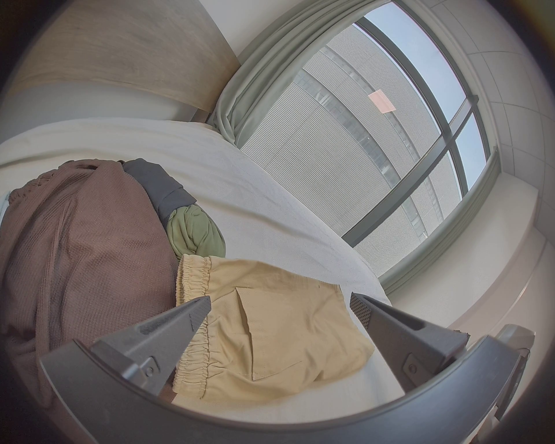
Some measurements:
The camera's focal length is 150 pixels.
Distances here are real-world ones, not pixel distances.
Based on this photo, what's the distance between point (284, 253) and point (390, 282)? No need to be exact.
1.74 m
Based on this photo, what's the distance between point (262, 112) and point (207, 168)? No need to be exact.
0.72 m
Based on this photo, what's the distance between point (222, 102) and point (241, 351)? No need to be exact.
1.12 m
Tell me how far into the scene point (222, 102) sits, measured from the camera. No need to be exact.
0.74 m
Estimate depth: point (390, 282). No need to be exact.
1.41 m
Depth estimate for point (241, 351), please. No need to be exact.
0.13 m
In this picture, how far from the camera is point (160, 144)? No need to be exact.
0.35 m
